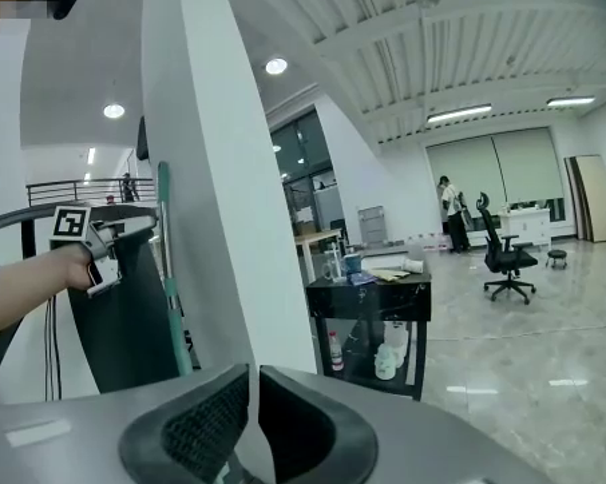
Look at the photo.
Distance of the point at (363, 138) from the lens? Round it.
Maybe 395 cm.
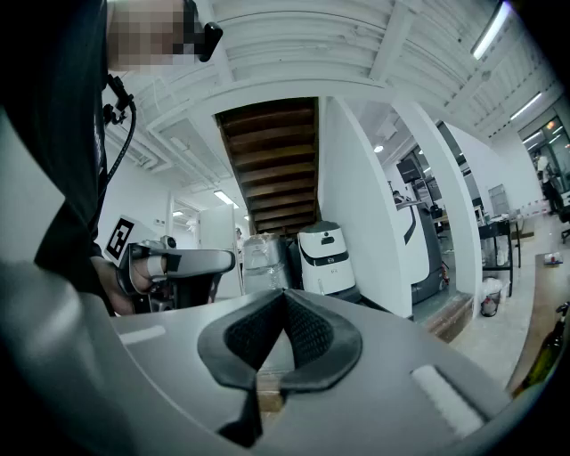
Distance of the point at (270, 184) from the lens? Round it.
Maybe 212 cm.
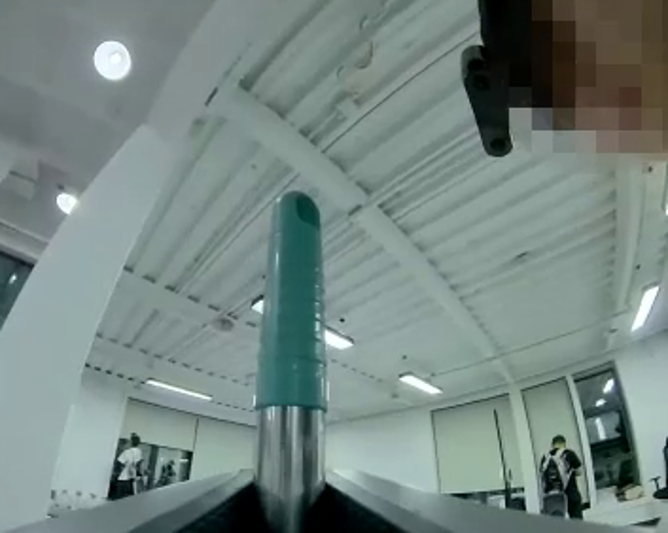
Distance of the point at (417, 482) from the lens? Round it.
Maybe 429 cm.
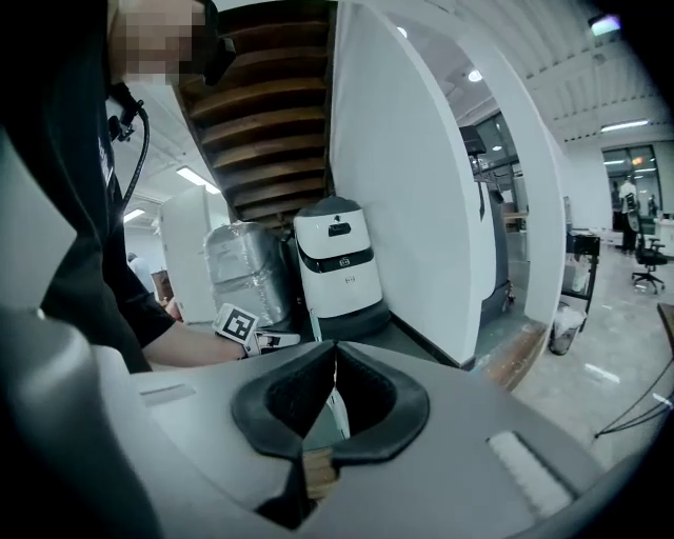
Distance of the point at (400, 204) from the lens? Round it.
Maybe 84 cm.
